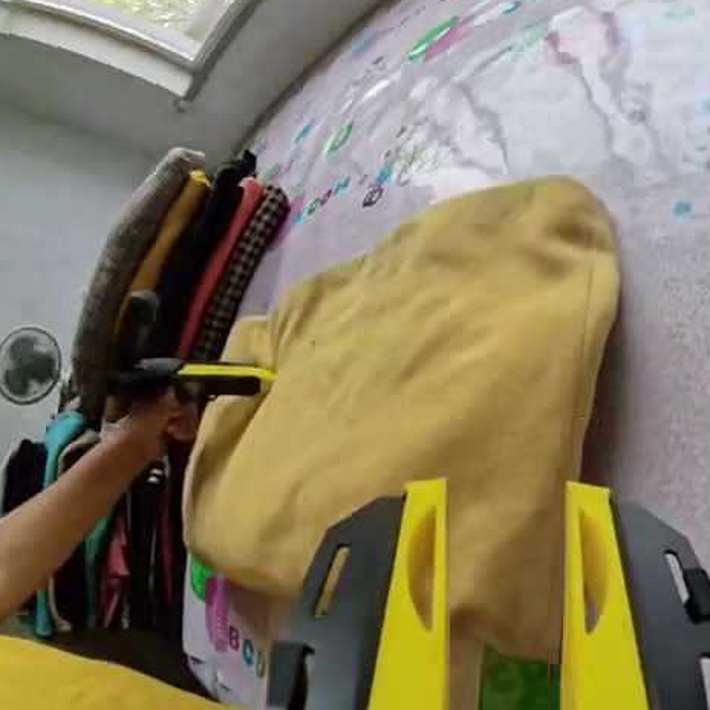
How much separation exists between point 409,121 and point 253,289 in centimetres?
49.8

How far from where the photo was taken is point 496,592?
0.200 meters

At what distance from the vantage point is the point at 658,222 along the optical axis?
0.291m

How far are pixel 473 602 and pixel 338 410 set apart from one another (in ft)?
0.705

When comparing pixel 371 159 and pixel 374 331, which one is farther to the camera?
pixel 371 159

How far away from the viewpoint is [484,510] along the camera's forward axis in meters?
0.221

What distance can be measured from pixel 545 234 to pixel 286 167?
45.24 inches

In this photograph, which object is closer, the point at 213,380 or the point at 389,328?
the point at 389,328

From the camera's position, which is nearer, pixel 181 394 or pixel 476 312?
pixel 476 312

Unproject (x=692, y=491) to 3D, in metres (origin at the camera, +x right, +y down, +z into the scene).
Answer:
(0.205, 0.075, 0.197)

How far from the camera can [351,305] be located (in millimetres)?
444

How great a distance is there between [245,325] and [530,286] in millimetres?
487

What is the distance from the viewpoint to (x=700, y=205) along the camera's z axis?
26.6cm

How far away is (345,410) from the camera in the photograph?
374 millimetres

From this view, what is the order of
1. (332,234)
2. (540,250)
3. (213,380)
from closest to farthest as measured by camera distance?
(540,250), (213,380), (332,234)

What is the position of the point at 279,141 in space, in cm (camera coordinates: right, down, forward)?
(-32.2, -80.3, 160.5)

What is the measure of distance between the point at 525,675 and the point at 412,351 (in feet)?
0.859

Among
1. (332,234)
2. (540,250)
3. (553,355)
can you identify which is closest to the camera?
(553,355)

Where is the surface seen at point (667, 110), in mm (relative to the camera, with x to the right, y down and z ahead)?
(271, -268, 326)

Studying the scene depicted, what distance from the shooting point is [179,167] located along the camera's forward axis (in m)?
0.926

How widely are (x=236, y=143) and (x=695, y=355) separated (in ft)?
8.487

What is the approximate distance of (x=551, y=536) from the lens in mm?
200

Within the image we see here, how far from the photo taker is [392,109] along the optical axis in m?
0.842
